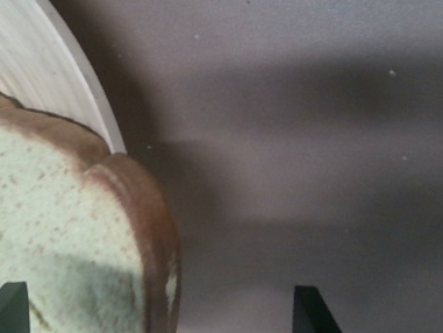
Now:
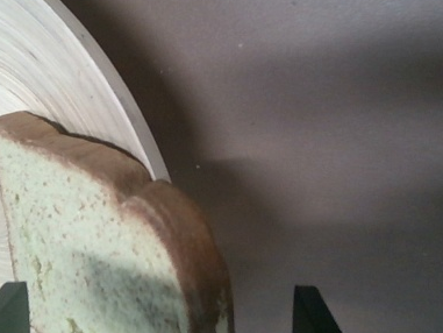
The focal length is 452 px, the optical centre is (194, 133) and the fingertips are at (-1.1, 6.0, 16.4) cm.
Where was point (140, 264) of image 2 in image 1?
[98, 229]
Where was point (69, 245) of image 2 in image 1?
[23, 214]
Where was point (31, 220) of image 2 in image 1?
out of view
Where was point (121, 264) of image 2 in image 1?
[78, 229]
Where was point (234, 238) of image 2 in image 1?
[180, 214]
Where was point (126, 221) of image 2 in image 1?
[87, 189]
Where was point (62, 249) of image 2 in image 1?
[15, 219]
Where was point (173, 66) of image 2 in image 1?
[132, 51]
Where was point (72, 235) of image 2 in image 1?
[28, 204]
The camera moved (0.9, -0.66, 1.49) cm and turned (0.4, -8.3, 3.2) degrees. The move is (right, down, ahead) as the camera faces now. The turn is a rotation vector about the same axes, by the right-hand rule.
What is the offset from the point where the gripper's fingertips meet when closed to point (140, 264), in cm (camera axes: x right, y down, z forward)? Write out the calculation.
Match in image 1: (98, 229)
Lens distortion: small
Without the rotation = (98, 229) rotated by (-0.4, 8.3, -3.2) degrees = (170, 234)
Shift in x = 170 - 140 = 30 px
Pixels from centre = 170 - 194 = -24 px
Depth = (focal length * move right - pixels from centre * move ahead) / shift = (452 * 0.9 - (-24) * 1.49) / 30 = (406.8 - (-35.76)) / 30 = 442.56 / 30 = 14.8 cm
Right of the camera = (x - centre x) * depth / focal length = (140 - 194) * 14.8 / 452 = -1.8 cm
Down from the camera = (y - centre y) * depth / focal length = (264 - 133) * 14.8 / 452 = 4.3 cm
From the fingertips = (right, down, depth) - fingertips = (-1.8, 4.3, 14.8) - (-1.1, 6.0, 16.4) = (-0.7, -1.7, -1.6) cm
If I closed now, would that point be between the fingertips? no
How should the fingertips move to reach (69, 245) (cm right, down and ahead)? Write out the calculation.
Match in image 1: (23, 214)
Lens distortion: small
Without the rotation = (23, 214) rotated by (-0.4, 8.3, -3.2) degrees = (99, 221)
Shift in x = 99 - 69 = 30 px
Pixels from centre = 99 - 194 = -95 px
Depth = (focal length * move right - pixels from centre * move ahead) / shift = (452 * 0.9 - (-95) * 1.49) / 30 = (406.8 - (-141.55)) / 30 = 548.35 / 30 = 18.3 cm
Right of the camera = (x - centre x) * depth / focal length = (69 - 194) * 18.3 / 452 = -5.1 cm
Down from the camera = (y - centre y) * depth / focal length = (245 - 133) * 18.3 / 452 = 4.5 cm
From the fingertips = (right, down, depth) - fingertips = (-5.1, 4.5, 18.3) - (-1.1, 6.0, 16.4) = (-4.0, -1.5, 1.9) cm
If I closed now, would that point be between the fingertips? no
